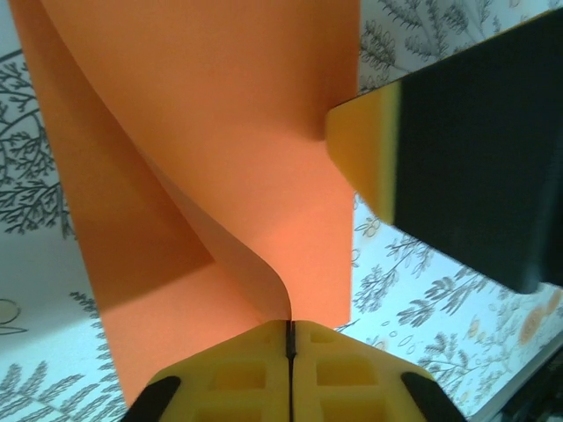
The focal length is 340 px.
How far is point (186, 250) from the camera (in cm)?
10.7
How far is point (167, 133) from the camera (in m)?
0.095
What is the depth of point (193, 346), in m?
0.119
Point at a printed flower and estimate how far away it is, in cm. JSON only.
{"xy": [532, 321], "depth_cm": 30.0}
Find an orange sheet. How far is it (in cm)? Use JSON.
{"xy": [185, 109], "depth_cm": 9.5}
